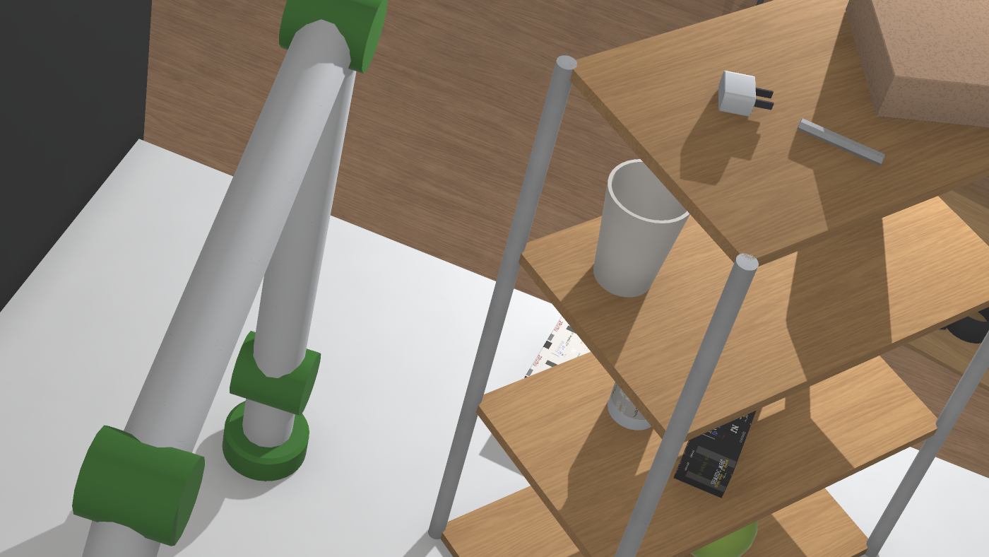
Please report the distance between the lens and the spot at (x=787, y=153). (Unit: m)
1.30 metres

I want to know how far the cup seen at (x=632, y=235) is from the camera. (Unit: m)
1.39 metres

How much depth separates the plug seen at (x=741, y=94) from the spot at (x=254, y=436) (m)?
0.43 metres

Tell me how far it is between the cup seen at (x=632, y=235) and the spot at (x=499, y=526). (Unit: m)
0.47 metres

